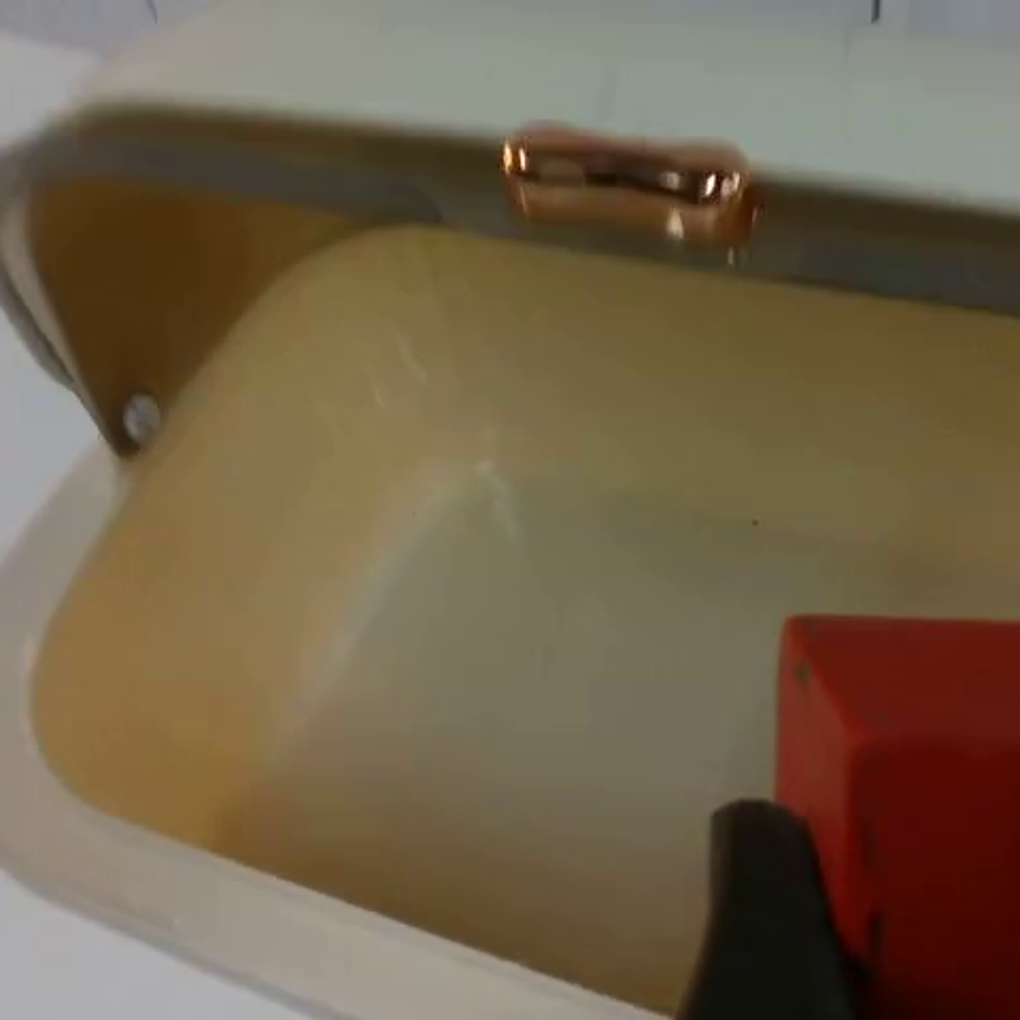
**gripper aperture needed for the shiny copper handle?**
1.5 centimeters

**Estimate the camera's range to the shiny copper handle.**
23.4 centimeters

